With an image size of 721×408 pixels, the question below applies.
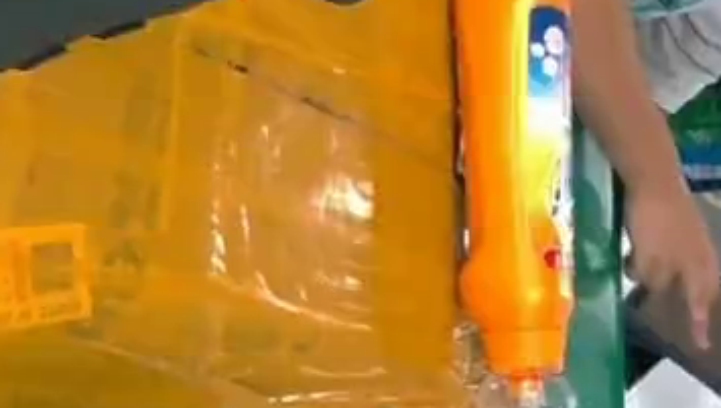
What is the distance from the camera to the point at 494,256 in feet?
1.697

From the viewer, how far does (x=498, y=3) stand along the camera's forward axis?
527 millimetres

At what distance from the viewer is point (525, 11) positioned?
52.6cm

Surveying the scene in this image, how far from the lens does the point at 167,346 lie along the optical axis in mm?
369

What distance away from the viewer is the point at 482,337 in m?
0.537

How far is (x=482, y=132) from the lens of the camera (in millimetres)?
530

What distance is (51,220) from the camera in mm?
330

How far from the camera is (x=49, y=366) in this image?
328 mm

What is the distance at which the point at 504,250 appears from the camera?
20.27 inches
